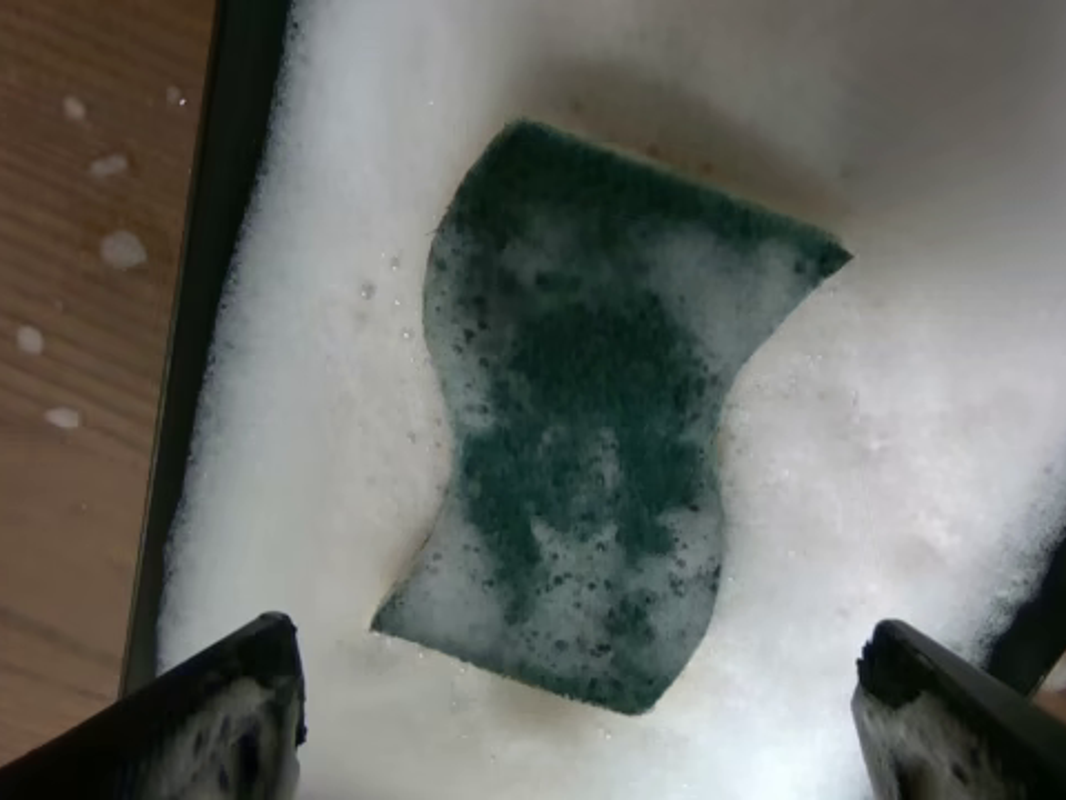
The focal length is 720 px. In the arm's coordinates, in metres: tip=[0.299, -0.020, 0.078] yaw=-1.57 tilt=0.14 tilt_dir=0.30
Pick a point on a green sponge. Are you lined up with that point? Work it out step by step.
Green sponge: pixel (587, 434)
Spot straight below the gripper: (589, 462)
Error right in the picture ≈ -0.001 m
Error up in the picture ≈ 0.007 m
Picture right, in the arm's axes = (cos(yaw), sin(yaw)) = (cos(-1.57), sin(-1.57)) = (0.001, -1.000)
Picture up, in the arm's axes = (-sin(yaw), cos(yaw)) = (1.000, 0.001)
Move = error right × picture right + error up × picture up = -0.001 × (0.001, -1.000) + 0.007 × (1.000, 0.001) = (0.007, 0.001) m
New position = tip + move = (0.299, -0.020) + (0.007, 0.001) = (0.306, -0.019) m
Length of the move = √(0.007² + 0.001²) = 0.007 m
Lined up (within 0.02 m)? 0.007 < 0.02, so yes
